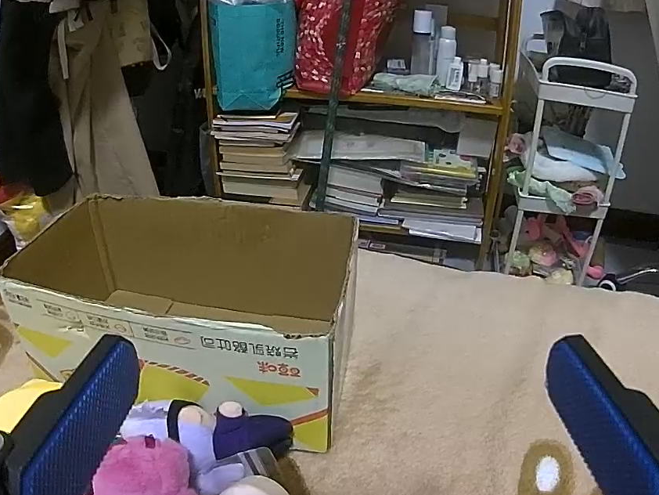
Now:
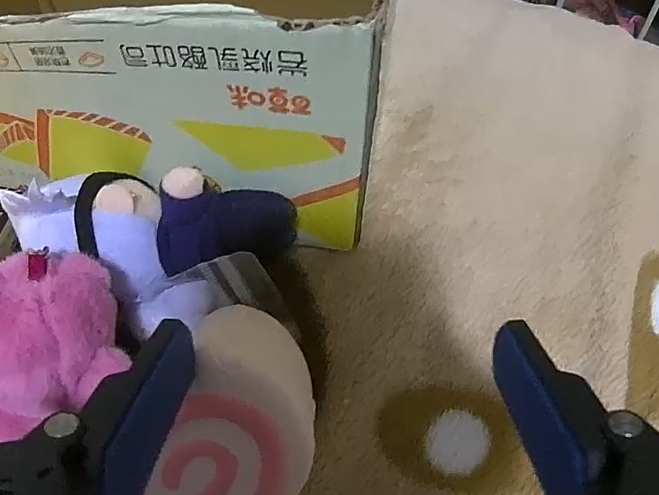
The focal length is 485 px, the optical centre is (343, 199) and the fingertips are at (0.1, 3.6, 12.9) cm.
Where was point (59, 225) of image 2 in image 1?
[156, 426]
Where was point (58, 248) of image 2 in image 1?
[157, 436]
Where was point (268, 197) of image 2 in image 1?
[276, 419]
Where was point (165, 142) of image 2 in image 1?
[217, 386]
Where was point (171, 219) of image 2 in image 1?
[222, 428]
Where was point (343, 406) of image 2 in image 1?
out of view
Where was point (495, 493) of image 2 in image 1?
out of view
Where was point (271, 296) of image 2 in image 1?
[278, 475]
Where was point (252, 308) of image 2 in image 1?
[267, 478]
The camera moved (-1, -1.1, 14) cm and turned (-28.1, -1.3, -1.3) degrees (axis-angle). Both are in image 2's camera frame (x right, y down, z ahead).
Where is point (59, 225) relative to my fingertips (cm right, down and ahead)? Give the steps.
In image 1: (156, 426)
Lens distortion: noticeable, but triangulation still works here
Corrected for the turn = (156, 426) rotated by (28.1, 1.3, 1.3) degrees = (183, 169)
Disparity in x = 183 - 59 = 124 px
Pixels from centre = 183 - 343 = -160 px
Depth = (focal length * move right - pixels from centre * move ahead) / disparity = (485 * (-1) - (-160) * 14) / 124 = (-485 - (-2240)) / 124 = 1755 / 124 = 14.2 cm
Right of the camera: about -9.5 cm
Down from the camera: about 0.9 cm
Offset = (right, down, depth) - fingertips = (-9.5, 0.9, 14.2) - (0.1, 3.6, 12.9) = (-9.6, -2.7, 1.3) cm
If I closed now, would that point be between the fingertips? no
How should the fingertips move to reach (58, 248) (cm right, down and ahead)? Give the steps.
In image 1: (157, 436)
Lens distortion: noticeable, but triangulation still works here
Corrected for the turn = (157, 436) rotated by (28.1, 1.3, 1.3) degrees = (185, 177)
Disparity in x = 185 - 58 = 127 px
Pixels from centre = 185 - 343 = -158 px
Depth = (focal length * move right - pixels from centre * move ahead) / disparity = (485 * (-1) - (-158) * 14) / 127 = (-485 - (-2212)) / 127 = 1727 / 127 = 13.6 cm
Right of the camera: about -9.2 cm
Down from the camera: about 1.6 cm
Offset = (right, down, depth) - fingertips = (-9.2, 1.6, 13.6) - (0.1, 3.6, 12.9) = (-9.3, -2.0, 0.7) cm
If I closed now, would that point be between the fingertips? no
